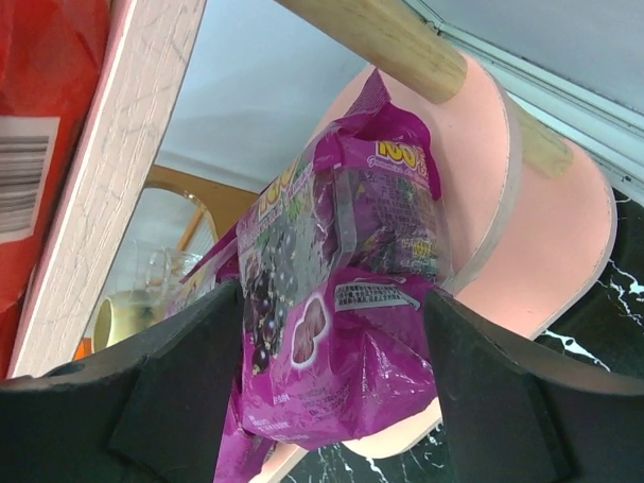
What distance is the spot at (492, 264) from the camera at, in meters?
That's 0.374 meters.
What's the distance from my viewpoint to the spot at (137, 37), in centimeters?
The depth is 9.8 centimeters.
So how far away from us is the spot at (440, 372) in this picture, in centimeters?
About 11.9 centimeters.
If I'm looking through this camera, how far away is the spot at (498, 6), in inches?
16.7 inches, roughly.
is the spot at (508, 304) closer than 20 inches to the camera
yes
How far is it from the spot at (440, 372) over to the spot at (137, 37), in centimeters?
Roughly 11.8 centimeters in a straight line.
